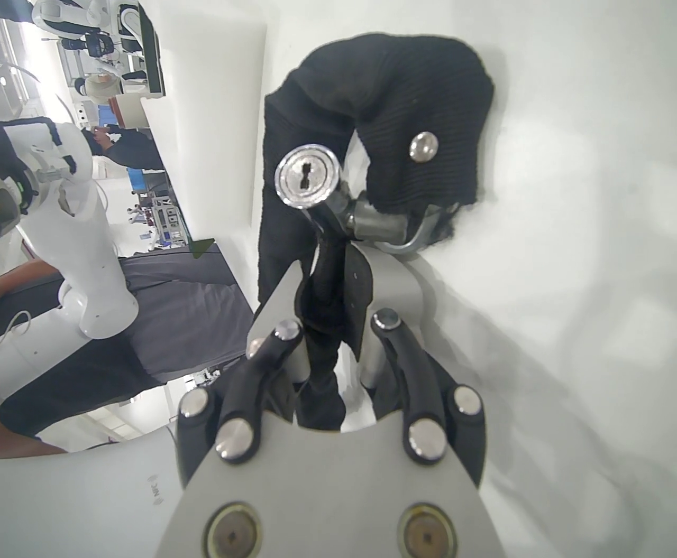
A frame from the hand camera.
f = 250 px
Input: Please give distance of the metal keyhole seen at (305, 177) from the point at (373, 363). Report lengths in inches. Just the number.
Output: 2.7
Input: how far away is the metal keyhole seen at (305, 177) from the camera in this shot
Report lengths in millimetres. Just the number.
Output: 90
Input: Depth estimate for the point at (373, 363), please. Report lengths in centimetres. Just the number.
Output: 8.0
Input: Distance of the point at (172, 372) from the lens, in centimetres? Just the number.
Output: 68.8
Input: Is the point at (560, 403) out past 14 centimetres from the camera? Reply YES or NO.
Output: NO
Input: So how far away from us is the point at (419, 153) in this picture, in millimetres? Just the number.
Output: 73
